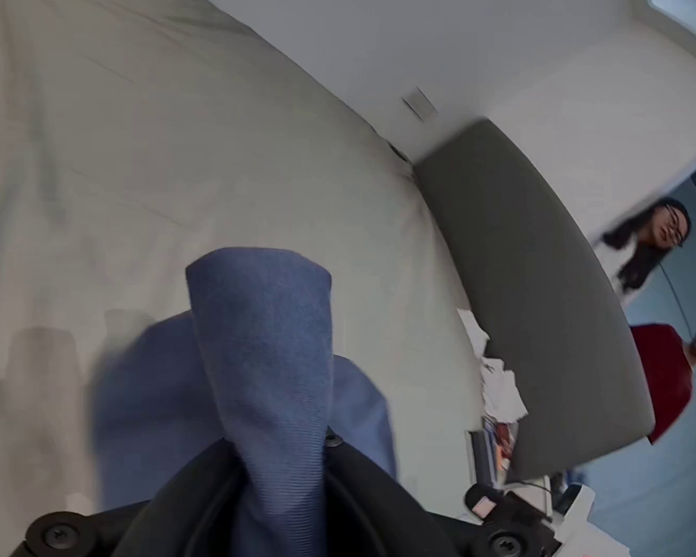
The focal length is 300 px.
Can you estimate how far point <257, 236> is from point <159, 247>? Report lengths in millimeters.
The distance separating point <159, 247> and point <257, 236> is roughly 136 mm.

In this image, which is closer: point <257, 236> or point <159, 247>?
In the comparison between point <257, 236> and point <159, 247>, the closer to the camera is point <159, 247>.

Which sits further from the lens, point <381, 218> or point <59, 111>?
Between point <59, 111> and point <381, 218>, the one lying at greater depth is point <381, 218>.

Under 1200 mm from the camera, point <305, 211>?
yes

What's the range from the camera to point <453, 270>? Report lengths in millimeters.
In camera coordinates, point <453, 270> has a depth of 1099 mm.

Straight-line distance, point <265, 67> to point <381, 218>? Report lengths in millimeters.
A string stretched from point <265, 67> to point <381, 218> would measure 566 mm.

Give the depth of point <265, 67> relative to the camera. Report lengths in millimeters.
Point <265, 67> sits 723 mm from the camera.

